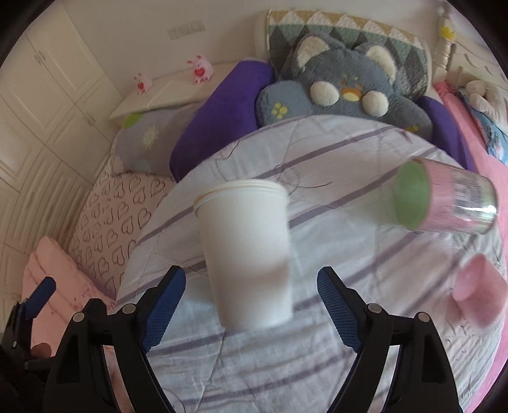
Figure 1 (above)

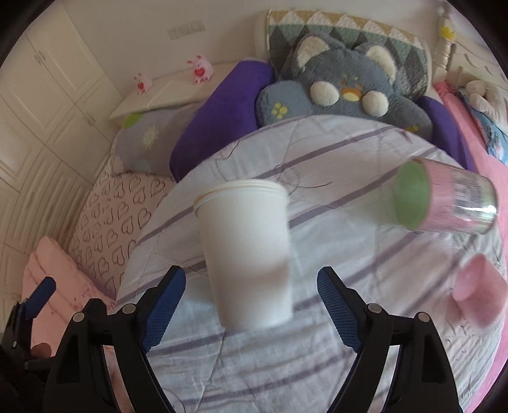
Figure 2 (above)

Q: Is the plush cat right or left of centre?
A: right
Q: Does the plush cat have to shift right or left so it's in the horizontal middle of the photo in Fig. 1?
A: left
